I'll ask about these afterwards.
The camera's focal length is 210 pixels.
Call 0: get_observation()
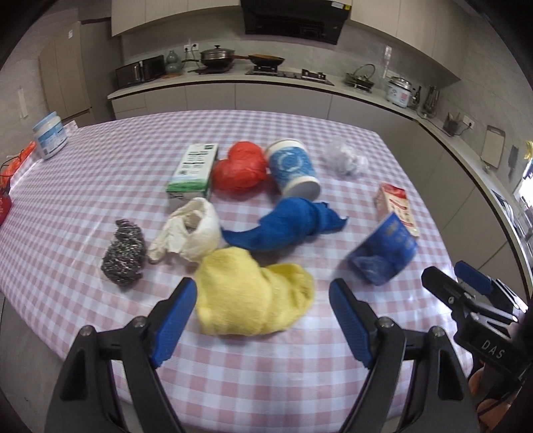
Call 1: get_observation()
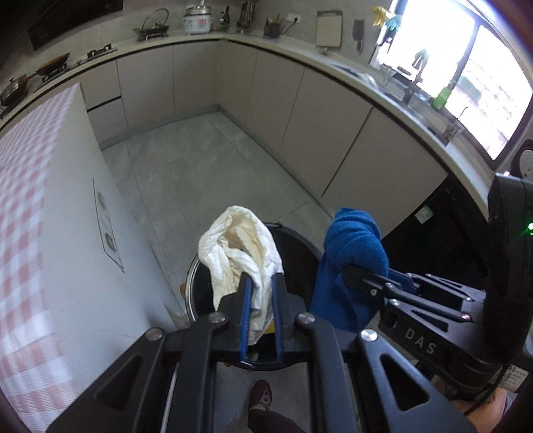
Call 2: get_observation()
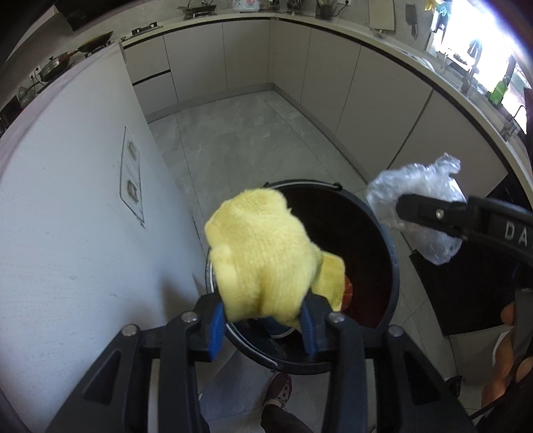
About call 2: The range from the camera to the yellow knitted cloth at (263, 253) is 4 inches.
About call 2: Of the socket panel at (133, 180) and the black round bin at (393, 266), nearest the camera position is the black round bin.
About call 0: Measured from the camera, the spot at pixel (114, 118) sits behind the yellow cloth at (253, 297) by 56 inches.
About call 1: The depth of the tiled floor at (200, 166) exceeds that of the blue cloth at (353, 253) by 47 inches.
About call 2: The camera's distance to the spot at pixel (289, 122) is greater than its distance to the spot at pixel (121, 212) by 47 inches.
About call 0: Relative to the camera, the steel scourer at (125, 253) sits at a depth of 7 inches.
